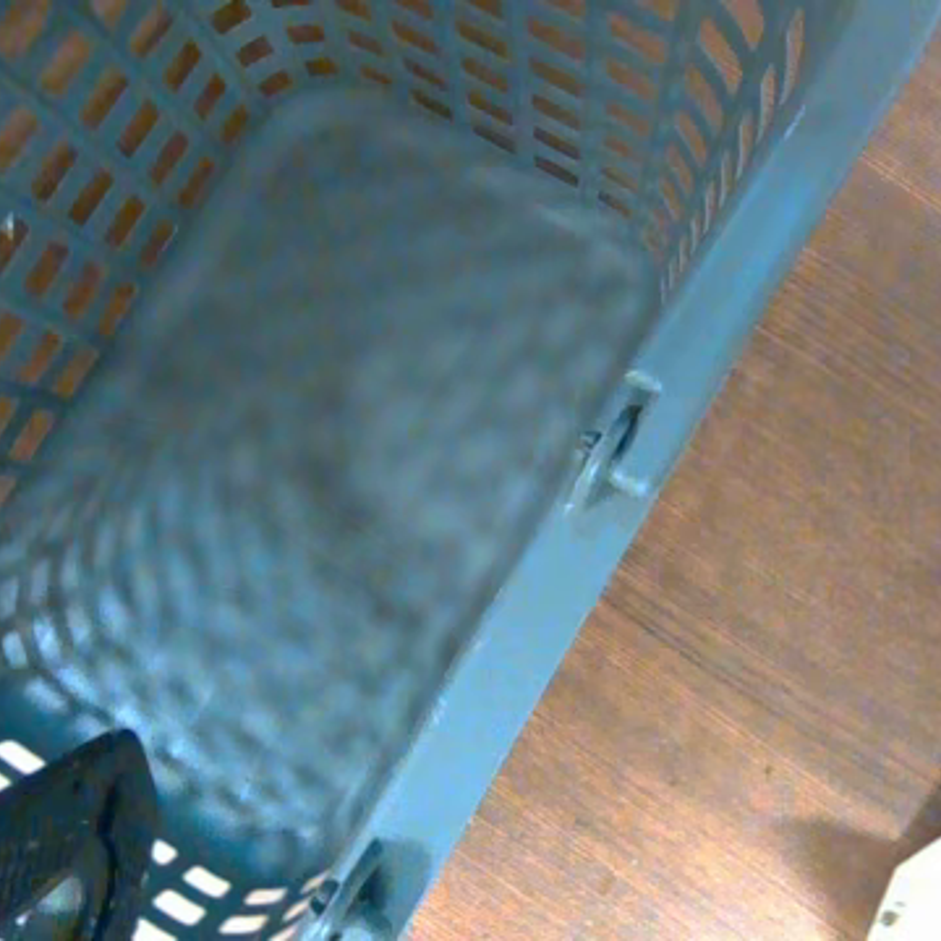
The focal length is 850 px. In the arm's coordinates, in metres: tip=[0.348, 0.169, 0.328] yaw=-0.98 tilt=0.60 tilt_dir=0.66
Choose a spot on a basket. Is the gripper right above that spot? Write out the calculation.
Basket: at (252, 291)
Spot straight below the gripper: (607, 636)
Offset right in the image: about -0.178 m
Offset up in the image: about 0.169 m
Image right, in the arm's axes = (cos(yaw), sin(yaw)) = (cos(-0.98), sin(-0.98)) = (0.557, -0.830)
Image up, in the arm's axes = (-sin(yaw), cos(yaw)) = (0.830, 0.557)
Move = offset right * image right + offset up * image up = -0.178 * (0.557, -0.830) + 0.169 * (0.830, 0.557) = (0.041, 0.242) m
Goal = tip + move = (0.348, 0.169) + (0.041, 0.242) = (0.389, 0.411) m
Distance to move = sqrt(0.041^2 + 0.242^2) = 0.245 m
Lined up (within 0.02 m)? 0.245 >= 0.02, so no
